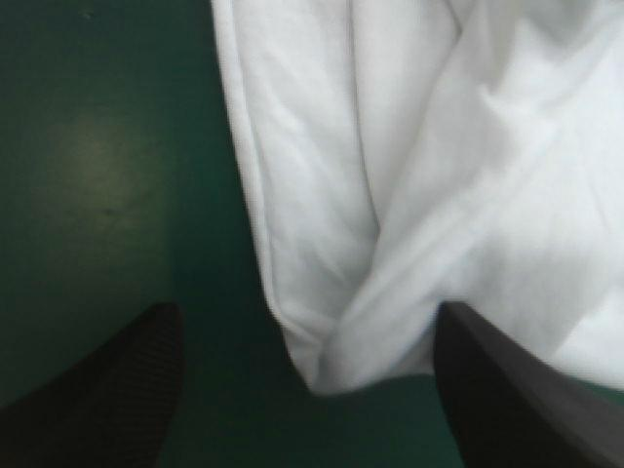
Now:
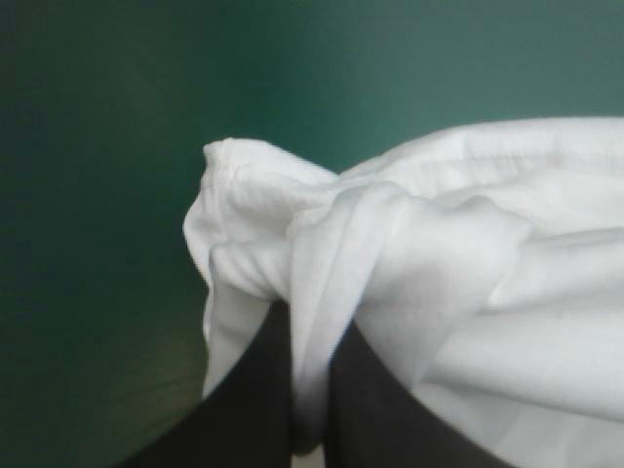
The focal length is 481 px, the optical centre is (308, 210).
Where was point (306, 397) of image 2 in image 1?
moved
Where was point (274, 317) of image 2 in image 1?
on the gripper
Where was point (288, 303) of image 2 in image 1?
moved
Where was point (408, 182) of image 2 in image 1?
out of view
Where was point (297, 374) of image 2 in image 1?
moved
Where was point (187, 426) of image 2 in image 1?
on the gripper
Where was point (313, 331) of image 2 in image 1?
moved
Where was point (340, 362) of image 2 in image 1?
on the gripper
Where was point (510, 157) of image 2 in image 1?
out of view
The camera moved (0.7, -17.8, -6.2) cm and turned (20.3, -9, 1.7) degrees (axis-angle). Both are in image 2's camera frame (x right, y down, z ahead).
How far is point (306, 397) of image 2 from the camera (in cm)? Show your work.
Match in image 1: it moved, so can't triangulate
Depth by eye ≈ 9.6 cm
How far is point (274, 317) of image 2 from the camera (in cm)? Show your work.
Match in image 1: it moves with the camera, so can't triangulate
Depth by eye ≈ 10.6 cm
